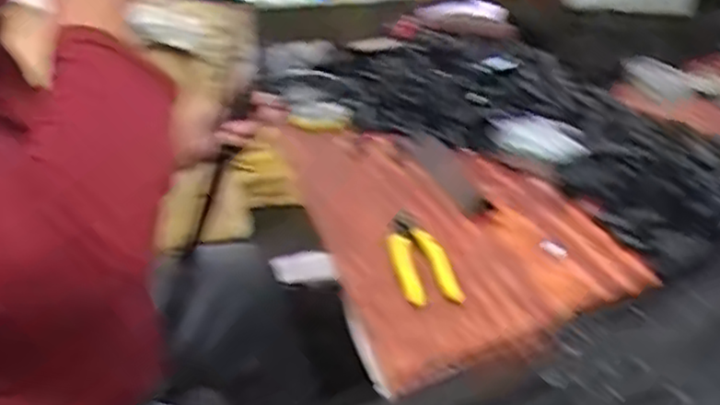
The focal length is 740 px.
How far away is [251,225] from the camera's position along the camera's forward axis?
223.5 cm

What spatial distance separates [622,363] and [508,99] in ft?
1.81

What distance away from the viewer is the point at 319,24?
1430mm

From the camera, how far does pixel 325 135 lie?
1076 millimetres

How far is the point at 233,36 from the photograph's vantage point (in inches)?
85.36

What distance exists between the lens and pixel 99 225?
588 mm

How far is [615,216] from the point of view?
0.88 m

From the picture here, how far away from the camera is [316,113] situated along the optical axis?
3.674 feet

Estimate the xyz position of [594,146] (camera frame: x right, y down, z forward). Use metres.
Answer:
(0.319, -0.076, 1.002)

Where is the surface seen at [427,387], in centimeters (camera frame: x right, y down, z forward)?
(5.7, 15.6, 62.1)

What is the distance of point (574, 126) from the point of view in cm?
103.9

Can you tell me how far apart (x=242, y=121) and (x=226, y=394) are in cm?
41.4

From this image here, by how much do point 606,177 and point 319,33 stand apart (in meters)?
0.70

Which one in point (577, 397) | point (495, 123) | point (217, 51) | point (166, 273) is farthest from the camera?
point (217, 51)

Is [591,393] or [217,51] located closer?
[591,393]

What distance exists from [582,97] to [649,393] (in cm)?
58.6

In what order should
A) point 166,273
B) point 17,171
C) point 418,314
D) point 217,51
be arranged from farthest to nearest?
point 217,51 > point 166,273 > point 418,314 > point 17,171

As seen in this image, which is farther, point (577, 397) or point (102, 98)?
point (577, 397)

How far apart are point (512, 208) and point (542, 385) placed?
33.1 cm

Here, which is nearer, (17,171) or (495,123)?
(17,171)

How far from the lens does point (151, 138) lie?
57.1 cm

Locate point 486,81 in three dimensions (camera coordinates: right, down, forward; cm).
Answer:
(19.0, -18.2, 110.4)

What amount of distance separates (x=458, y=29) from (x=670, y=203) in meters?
0.61
